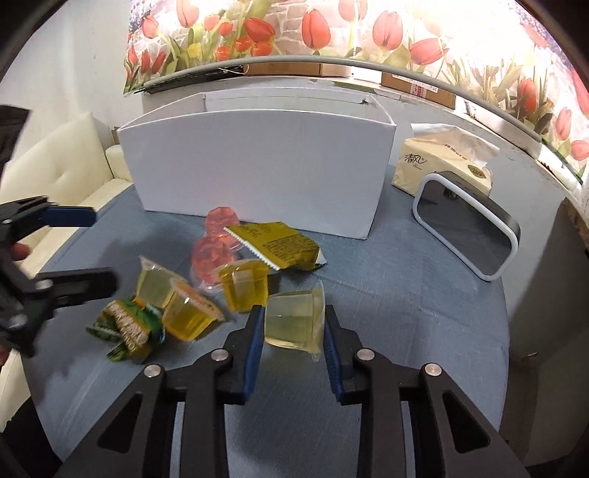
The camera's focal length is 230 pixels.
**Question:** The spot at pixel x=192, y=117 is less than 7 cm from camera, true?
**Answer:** no

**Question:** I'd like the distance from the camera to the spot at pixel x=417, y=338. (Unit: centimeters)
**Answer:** 15.0 cm

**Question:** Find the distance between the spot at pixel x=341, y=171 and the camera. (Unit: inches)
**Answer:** 6.8 in

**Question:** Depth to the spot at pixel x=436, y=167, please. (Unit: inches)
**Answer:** 9.1 in

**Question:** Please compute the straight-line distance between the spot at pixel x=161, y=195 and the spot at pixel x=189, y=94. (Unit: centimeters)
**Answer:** 55.5 cm

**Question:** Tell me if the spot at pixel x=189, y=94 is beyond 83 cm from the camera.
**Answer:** no

